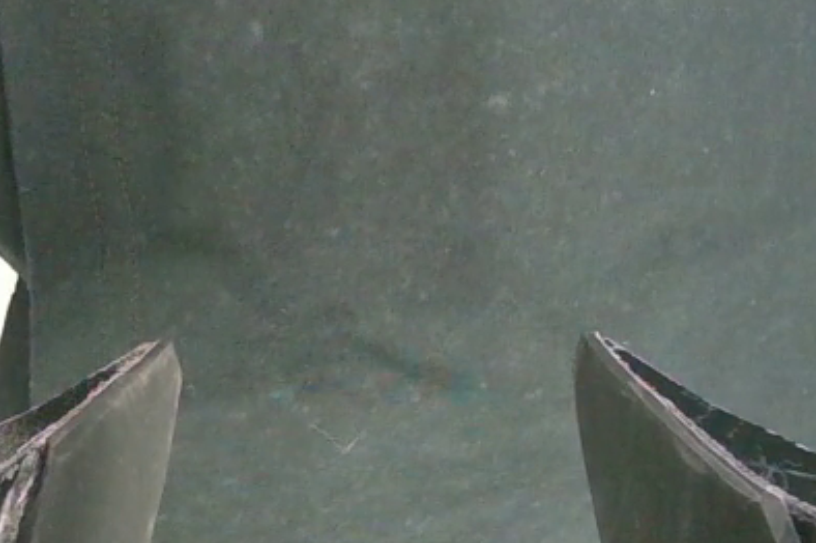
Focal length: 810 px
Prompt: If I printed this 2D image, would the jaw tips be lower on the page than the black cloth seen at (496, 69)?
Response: Yes.

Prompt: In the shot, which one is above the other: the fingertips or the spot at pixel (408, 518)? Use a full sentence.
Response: The fingertips appear above the spot at pixel (408, 518) in the shot.

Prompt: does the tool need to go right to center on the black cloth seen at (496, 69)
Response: yes

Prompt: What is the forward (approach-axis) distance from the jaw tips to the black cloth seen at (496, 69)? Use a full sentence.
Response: In the gripper's forward direction, the gap from the tips to the black cloth seen at (496, 69) measures 3.6 inches.

